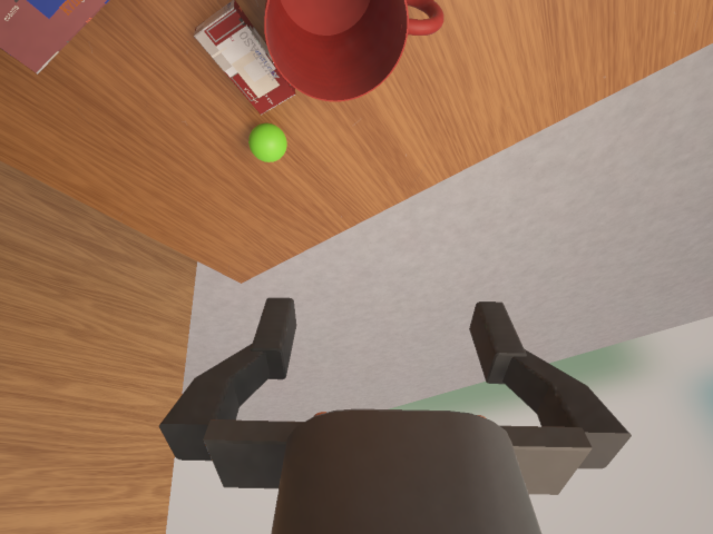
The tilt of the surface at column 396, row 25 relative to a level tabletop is 87 degrees.
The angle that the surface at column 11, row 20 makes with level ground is 0 degrees.
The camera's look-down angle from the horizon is 34 degrees.
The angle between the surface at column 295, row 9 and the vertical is 90 degrees.
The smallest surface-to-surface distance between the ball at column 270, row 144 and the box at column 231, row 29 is 1 centimeter.
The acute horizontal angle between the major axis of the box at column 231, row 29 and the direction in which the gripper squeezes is 63 degrees.
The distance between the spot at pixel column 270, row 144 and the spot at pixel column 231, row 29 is 10 centimeters.
